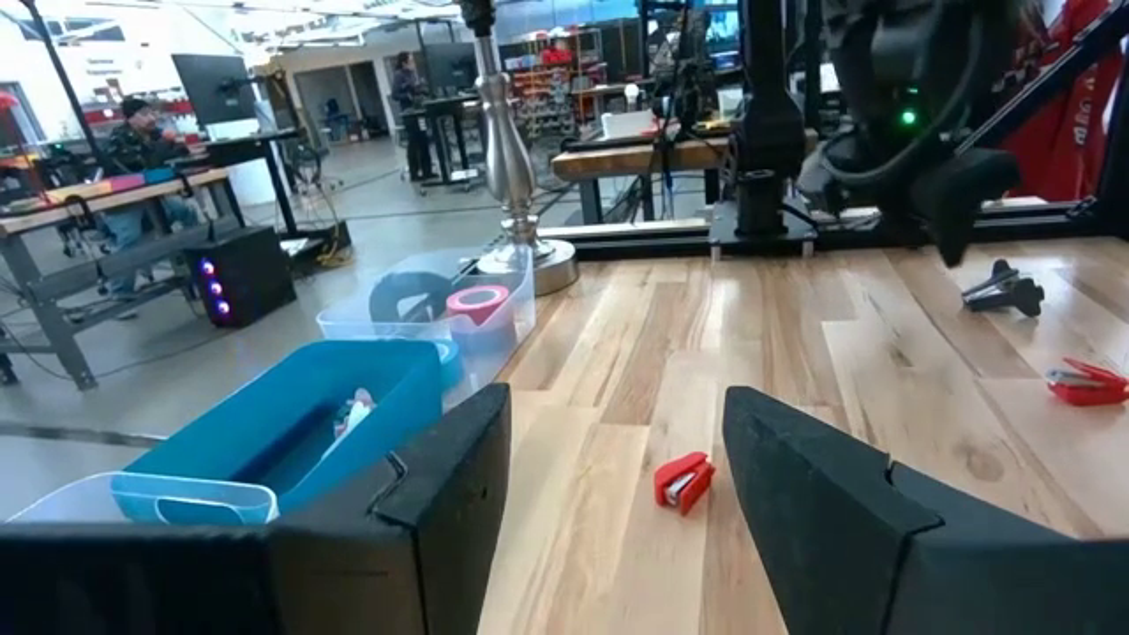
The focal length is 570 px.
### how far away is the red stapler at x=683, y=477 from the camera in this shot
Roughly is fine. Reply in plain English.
The range from the camera to the red stapler at x=683, y=477 is 35 cm.

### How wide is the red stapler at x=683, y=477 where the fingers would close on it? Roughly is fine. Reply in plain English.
To grasp the red stapler at x=683, y=477, the gripper must open about 3 cm.

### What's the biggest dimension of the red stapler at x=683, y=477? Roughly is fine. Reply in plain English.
The actual length of the red stapler at x=683, y=477 is close to 4 cm.

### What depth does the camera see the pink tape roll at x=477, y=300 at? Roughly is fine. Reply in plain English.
The camera sees the pink tape roll at x=477, y=300 at a depth of 56 cm.

